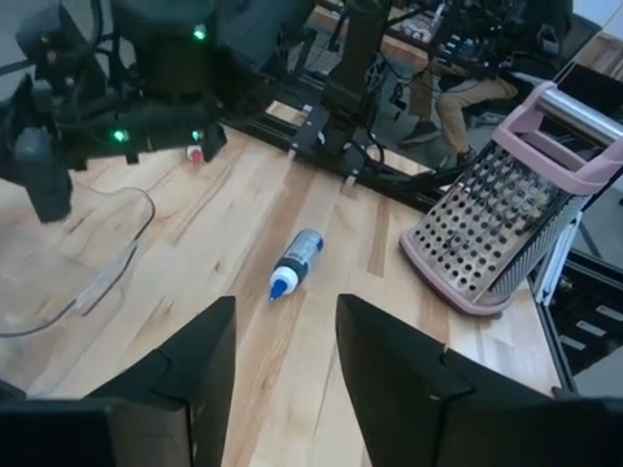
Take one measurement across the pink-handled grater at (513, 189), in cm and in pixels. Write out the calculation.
Physical span ≈ 12.3 cm
Opposite edges: (476, 159), (562, 230)
Span in pixels = √((562 − 476)² + (230 − 159)²) = 112 px
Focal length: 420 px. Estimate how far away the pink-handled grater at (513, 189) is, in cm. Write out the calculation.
Depth = focal length × physical span / span in pixels = 420 × 12.3 / 112 = 46.1 cm
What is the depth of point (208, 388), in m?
0.069
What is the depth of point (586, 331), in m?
0.726
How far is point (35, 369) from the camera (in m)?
0.324
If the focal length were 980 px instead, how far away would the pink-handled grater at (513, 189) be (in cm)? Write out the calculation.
Depth = focal length × physical span / span in pixels = 980 × 12.3 / 112 = 107.6 cm
